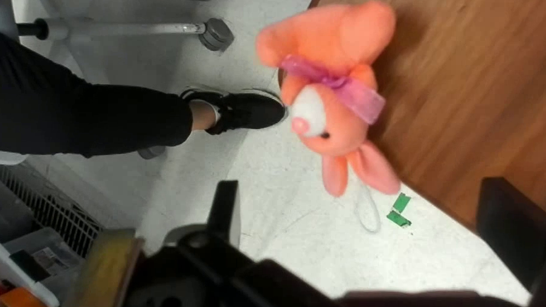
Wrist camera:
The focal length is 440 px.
The camera is separated from the bunny near (328, 35) by 0.18 meters.
Looking through the camera, pixel (121, 66) is about 1.23 meters away.
Looking through the camera, pixel (170, 225) is about 1.31 meters away.
